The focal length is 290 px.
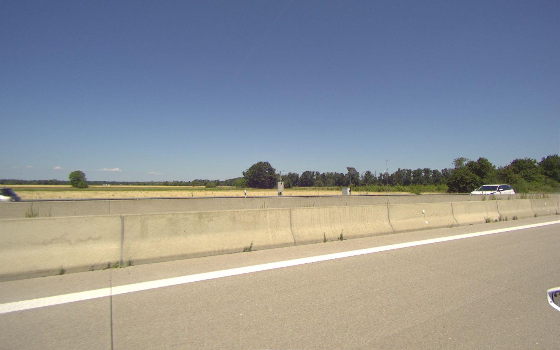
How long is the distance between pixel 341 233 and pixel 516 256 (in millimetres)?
3581

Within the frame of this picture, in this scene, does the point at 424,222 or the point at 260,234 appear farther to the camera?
the point at 424,222

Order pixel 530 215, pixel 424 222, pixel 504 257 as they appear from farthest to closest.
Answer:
pixel 530 215, pixel 424 222, pixel 504 257

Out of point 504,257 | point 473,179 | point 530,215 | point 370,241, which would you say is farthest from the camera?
point 473,179

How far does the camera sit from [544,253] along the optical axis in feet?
20.1

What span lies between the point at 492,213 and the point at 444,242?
697 centimetres

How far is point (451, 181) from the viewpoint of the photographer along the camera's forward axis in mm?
68230

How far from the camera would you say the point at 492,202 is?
12.3m

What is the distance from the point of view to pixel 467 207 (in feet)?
36.7

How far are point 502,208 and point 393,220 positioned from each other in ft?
24.0

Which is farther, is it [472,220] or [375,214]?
[472,220]

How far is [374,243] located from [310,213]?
1.65m

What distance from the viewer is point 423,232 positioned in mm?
8331

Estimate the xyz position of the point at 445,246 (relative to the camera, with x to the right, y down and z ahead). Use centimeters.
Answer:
(377, 154, 662)

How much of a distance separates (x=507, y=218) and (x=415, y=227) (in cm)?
596

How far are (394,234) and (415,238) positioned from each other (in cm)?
76

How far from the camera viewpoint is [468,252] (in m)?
6.18

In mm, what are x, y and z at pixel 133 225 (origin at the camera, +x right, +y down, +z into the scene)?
(-2642, 820, 5114)

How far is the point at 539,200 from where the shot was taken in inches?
590

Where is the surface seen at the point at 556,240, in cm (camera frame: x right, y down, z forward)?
(718, 160, 753)

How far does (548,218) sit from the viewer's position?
12.2m

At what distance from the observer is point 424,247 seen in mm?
6504

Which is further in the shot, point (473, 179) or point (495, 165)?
point (495, 165)
